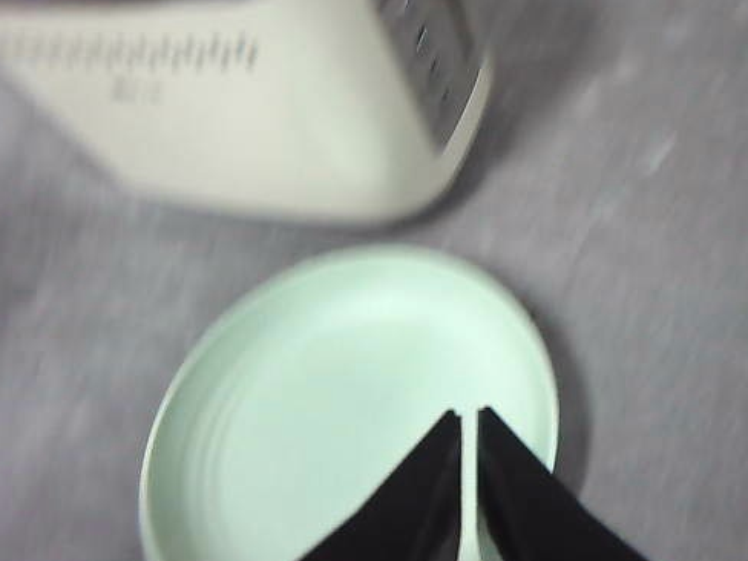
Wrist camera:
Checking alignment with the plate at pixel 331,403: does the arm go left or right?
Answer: That's left.
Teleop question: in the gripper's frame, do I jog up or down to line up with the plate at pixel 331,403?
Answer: Go down.
